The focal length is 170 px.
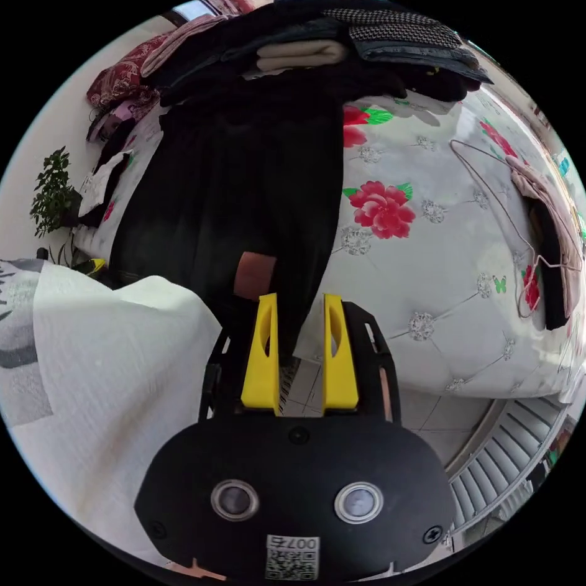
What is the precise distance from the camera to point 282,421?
0.153 ft

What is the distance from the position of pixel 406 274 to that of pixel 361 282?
6.0 centimetres

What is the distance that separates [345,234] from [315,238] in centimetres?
3.9

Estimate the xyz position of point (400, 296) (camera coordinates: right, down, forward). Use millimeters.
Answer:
(130, 3, 188)

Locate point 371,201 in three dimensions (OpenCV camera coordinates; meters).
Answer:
(0.104, -0.123, 0.202)

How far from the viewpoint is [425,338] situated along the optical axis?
0.177 meters

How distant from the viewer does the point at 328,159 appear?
0.703ft

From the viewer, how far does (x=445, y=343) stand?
17.0 cm

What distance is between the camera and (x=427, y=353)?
0.176 m

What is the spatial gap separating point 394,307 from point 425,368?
0.097 m

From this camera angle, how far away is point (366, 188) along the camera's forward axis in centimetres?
20.3

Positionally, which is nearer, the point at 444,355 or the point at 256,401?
the point at 256,401

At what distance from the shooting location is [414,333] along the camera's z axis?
0.594 ft

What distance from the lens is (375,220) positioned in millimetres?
200

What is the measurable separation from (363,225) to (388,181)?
0.086m

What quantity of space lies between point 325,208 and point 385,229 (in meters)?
0.082

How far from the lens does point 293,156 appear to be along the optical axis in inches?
8.73

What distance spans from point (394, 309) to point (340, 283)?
7.4cm

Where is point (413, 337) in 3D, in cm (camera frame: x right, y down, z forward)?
(14.9, 5.4, 18.1)

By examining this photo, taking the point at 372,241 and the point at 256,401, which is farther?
the point at 372,241
